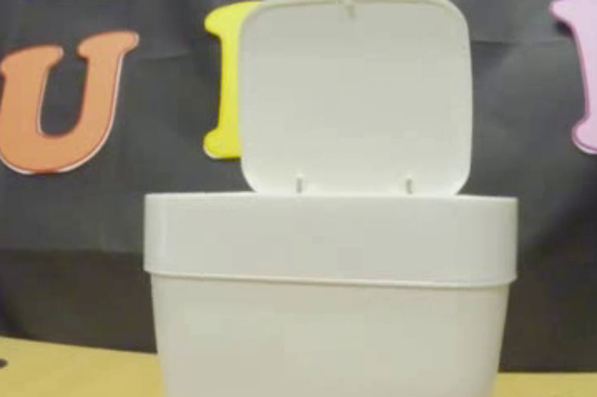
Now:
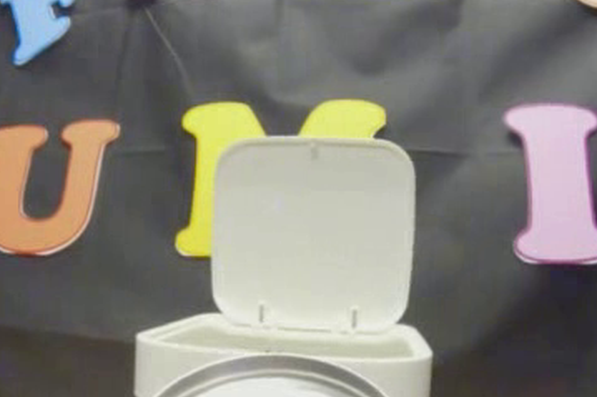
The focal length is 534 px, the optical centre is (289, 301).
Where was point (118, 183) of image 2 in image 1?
[140, 91]
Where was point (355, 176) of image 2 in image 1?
[399, 33]
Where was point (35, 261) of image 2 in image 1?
[56, 179]
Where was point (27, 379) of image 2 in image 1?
[53, 306]
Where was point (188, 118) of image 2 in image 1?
[211, 19]
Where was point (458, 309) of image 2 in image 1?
hidden
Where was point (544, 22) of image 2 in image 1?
out of view
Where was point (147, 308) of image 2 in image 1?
hidden
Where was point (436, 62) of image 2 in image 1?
out of view
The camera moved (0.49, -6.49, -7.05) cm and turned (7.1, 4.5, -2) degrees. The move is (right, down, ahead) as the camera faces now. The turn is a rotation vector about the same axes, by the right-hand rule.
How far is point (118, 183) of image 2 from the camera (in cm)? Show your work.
Same point in image 1: (140, 91)
Lens distortion: too large to triangulate
Estimated depth: about 91.2 cm
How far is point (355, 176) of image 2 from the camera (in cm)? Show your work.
Same point in image 1: (399, 33)
Lens distortion: too large to triangulate
Estimated depth: about 47.6 cm
